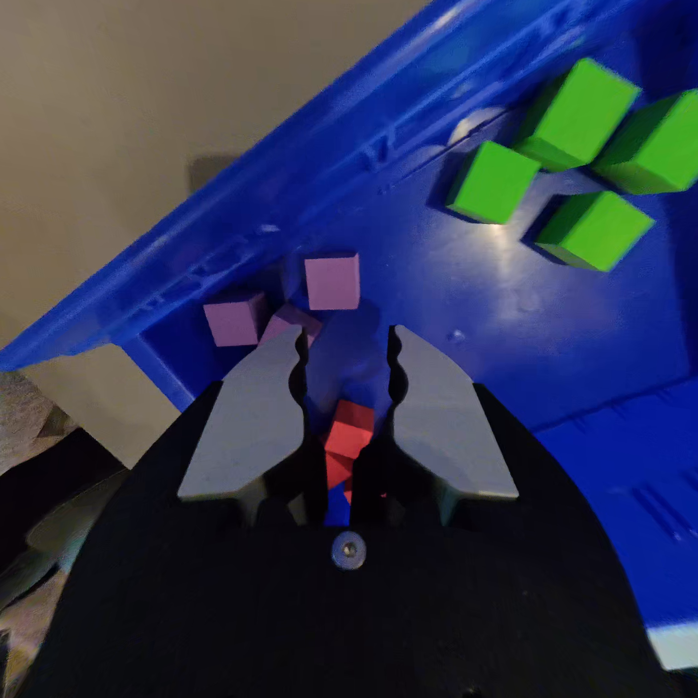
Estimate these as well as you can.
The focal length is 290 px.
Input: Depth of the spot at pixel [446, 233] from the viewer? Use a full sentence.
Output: The z-distance from the camera to the spot at pixel [446, 233] is 15.6 cm.
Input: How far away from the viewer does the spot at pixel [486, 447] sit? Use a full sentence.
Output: From where the picture was taken, the spot at pixel [486, 447] is about 7.3 cm away.
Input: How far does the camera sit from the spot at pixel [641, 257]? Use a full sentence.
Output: The distance from the camera to the spot at pixel [641, 257] is 15.2 cm.
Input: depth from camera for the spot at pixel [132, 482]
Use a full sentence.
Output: Measured from the camera, the spot at pixel [132, 482] is 6.4 cm away.
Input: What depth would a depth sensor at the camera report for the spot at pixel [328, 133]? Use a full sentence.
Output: The range from the camera to the spot at pixel [328, 133] is 6.4 cm.
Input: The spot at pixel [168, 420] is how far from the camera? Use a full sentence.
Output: The range from the camera to the spot at pixel [168, 420] is 23.0 cm.
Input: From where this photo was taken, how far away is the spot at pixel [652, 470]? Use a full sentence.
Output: Seen from the camera, the spot at pixel [652, 470] lies at a depth of 15.2 cm.
